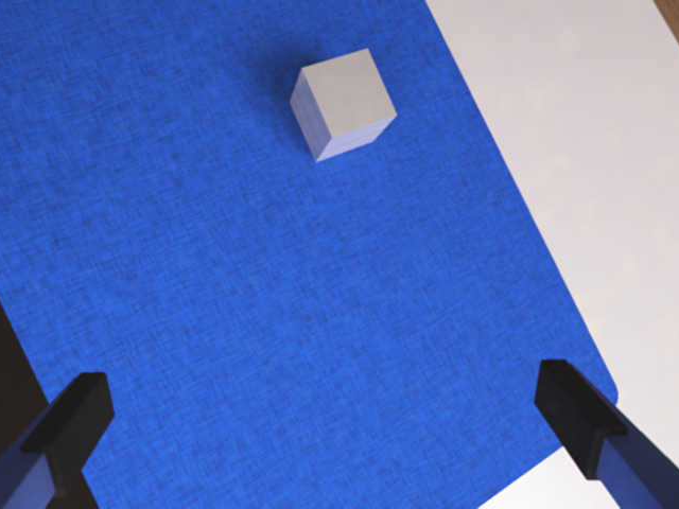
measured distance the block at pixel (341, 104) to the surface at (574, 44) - 0.300m
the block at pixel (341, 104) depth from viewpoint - 0.344m
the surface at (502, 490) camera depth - 0.400m
